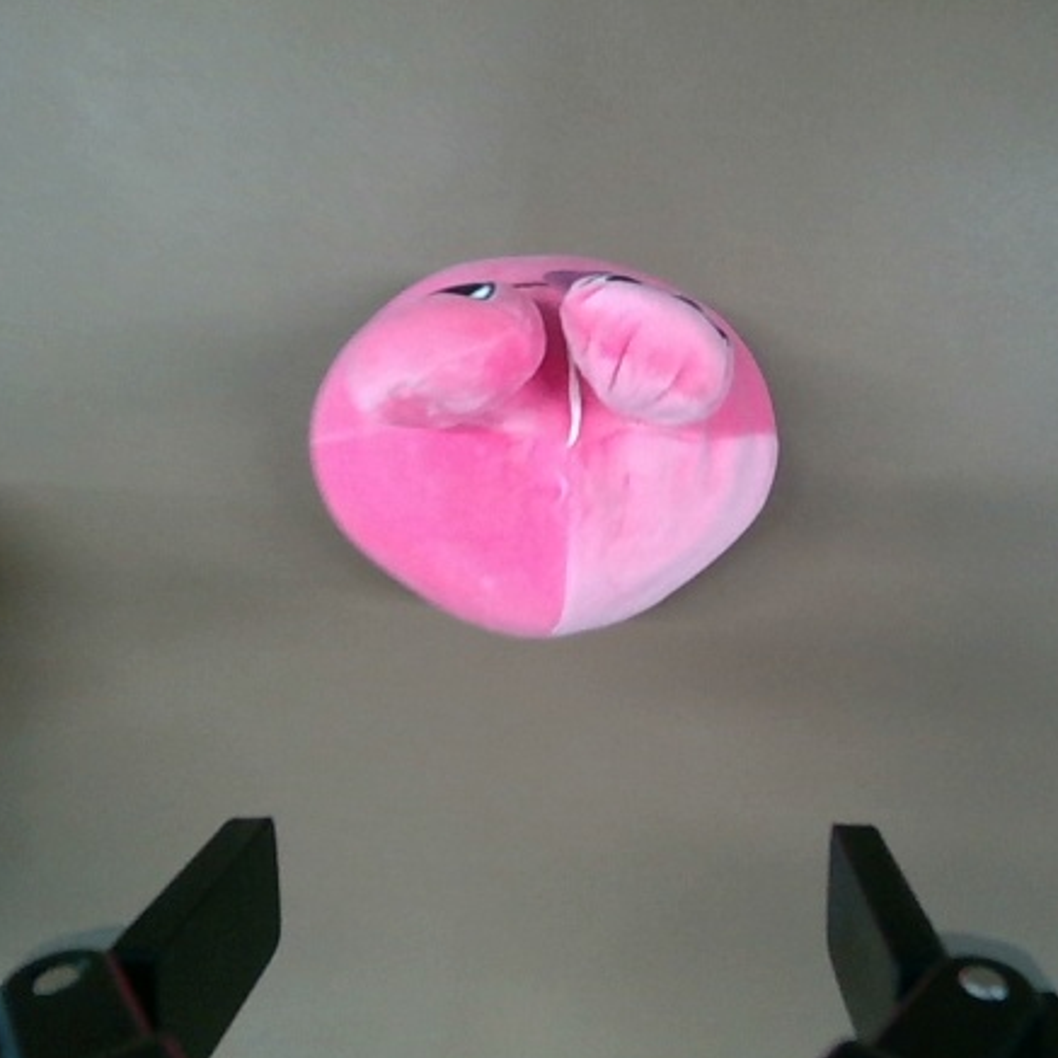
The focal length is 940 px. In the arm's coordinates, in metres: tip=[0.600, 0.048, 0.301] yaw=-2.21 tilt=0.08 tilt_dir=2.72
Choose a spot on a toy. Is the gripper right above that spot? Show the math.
Toy: pixel (548, 429)
Where the gripper would land: (581, 590)
Offset right in the picture ≈ -0.009 m
Offset up in the picture ≈ 0.057 m
Picture right, in the arm's axes = (cos(yaw), sin(yaw)) = (cos(-2.21), sin(-2.21)) = (-0.597, -0.803)
Picture up, in the arm's axes = (-sin(yaw), cos(yaw)) = (0.803, -0.597)
Move = offset right × picture right + offset up × picture up = -0.009 × (-0.597, -0.803) + 0.057 × (0.803, -0.597) = (0.051, -0.027) m
Goal = tip + move = (0.600, 0.048) + (0.051, -0.027) = (0.651, 0.021) m
Distance to move = √(0.051² + (-0.027)²) = 0.058 m
Lined up (within 0.02 m)? 0.058 ≥ 0.02, so no
